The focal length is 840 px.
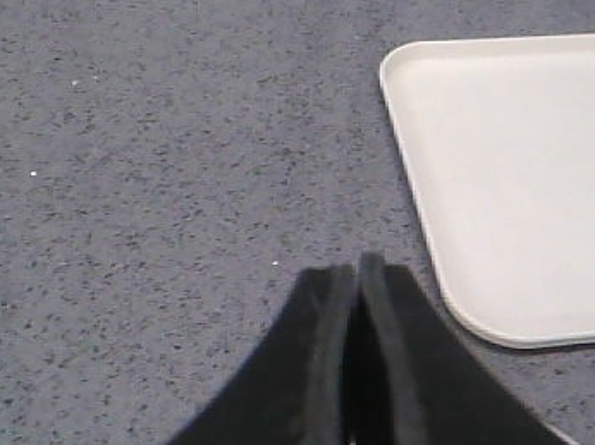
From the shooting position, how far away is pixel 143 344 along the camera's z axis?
1.203 feet

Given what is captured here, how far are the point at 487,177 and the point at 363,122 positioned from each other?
0.076m

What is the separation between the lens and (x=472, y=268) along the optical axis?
1.304 ft

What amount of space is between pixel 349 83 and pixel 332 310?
397mm

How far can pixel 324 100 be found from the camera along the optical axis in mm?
478

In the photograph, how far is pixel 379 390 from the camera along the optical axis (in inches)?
3.61

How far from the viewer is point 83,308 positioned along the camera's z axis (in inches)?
14.89

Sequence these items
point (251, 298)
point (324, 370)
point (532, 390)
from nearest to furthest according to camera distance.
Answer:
point (324, 370) < point (532, 390) < point (251, 298)

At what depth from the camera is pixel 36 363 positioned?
360mm

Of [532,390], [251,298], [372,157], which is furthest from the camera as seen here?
[372,157]

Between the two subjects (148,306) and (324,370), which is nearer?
(324,370)

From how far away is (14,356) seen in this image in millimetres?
362

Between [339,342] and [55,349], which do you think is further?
[55,349]

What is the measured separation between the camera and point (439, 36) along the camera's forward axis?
1.726ft

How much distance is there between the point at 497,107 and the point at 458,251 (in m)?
0.116

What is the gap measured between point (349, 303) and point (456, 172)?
34.4 cm

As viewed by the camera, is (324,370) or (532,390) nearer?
(324,370)

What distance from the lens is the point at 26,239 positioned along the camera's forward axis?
403 mm

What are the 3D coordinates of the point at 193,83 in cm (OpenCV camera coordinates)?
(-6.0, -8.0, 48.4)

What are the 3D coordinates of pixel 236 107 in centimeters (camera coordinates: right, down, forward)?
(-3.4, -6.4, 47.2)

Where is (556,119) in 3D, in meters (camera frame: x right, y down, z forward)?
(0.148, -0.059, 0.472)

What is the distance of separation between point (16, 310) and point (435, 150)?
22.1 cm

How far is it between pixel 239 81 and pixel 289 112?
39mm
